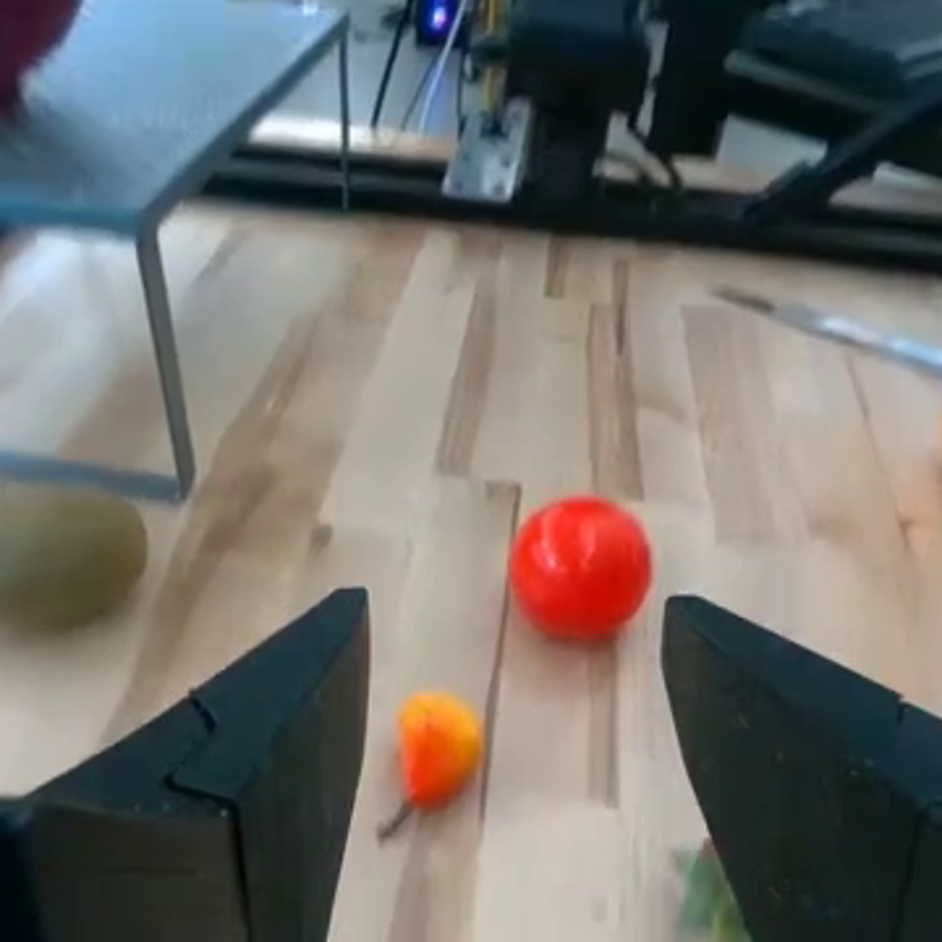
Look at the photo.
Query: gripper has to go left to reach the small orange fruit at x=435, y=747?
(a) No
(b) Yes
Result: b
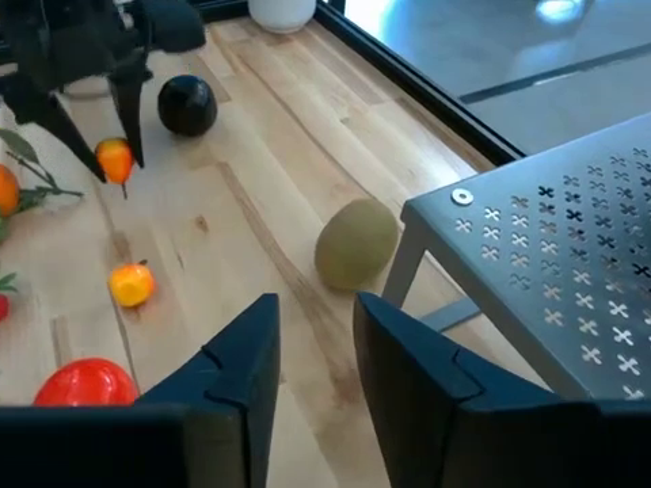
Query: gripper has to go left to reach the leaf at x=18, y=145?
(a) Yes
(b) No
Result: a
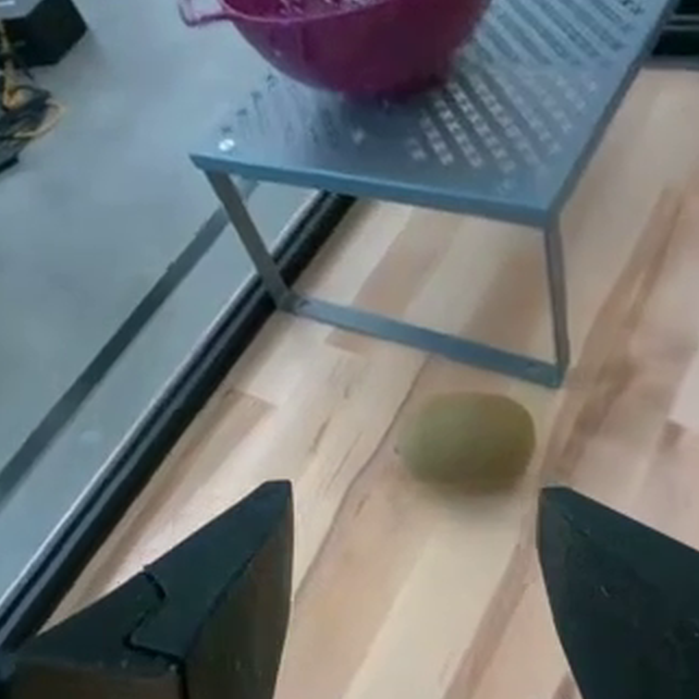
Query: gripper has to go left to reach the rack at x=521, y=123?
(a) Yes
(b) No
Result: b
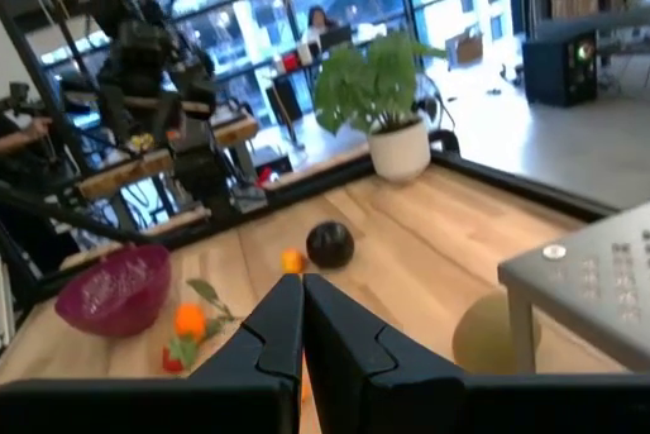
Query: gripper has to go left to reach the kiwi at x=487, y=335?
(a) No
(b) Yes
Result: a
